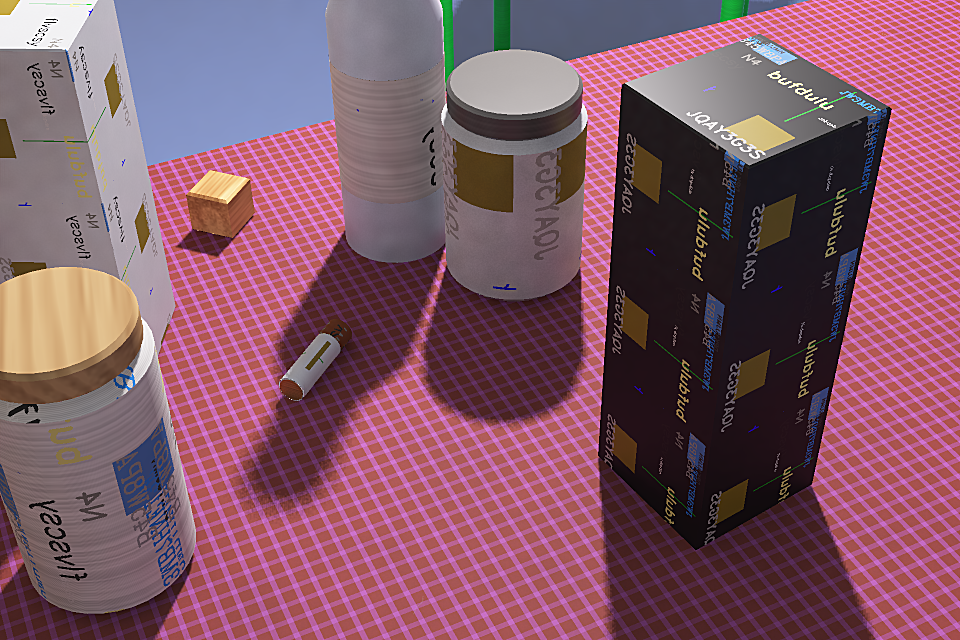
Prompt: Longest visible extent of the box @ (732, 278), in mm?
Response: 214

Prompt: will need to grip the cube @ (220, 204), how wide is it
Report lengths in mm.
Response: 41

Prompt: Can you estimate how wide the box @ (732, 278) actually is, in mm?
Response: 98

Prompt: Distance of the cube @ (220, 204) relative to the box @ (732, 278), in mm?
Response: 358

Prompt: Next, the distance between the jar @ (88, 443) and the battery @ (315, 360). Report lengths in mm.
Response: 182

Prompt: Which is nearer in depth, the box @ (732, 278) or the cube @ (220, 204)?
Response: box

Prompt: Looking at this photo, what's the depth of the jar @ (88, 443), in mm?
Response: 496

